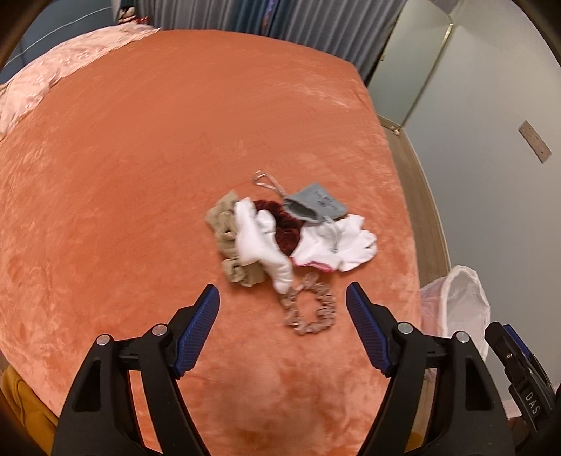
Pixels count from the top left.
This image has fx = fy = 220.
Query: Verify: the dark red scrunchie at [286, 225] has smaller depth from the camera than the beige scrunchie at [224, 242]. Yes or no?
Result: No
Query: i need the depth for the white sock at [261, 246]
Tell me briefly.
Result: Maybe 208 millimeters.
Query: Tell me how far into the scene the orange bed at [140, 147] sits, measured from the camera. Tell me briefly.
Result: 316 millimeters, roughly.
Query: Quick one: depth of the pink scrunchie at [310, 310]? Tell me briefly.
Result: 253 millimeters, roughly.
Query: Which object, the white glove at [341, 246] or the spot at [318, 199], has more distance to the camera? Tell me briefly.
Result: Probably the spot at [318, 199].
